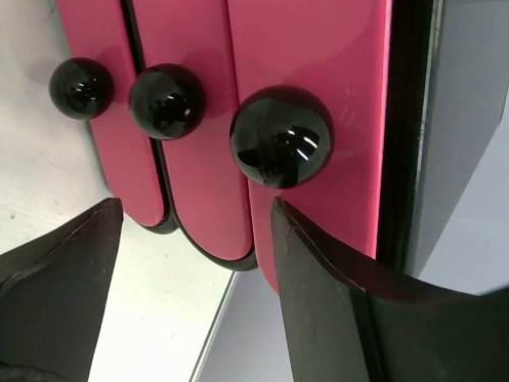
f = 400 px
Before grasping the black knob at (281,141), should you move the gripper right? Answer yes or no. yes
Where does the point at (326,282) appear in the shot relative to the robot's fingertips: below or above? below
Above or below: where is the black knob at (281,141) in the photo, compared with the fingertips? above
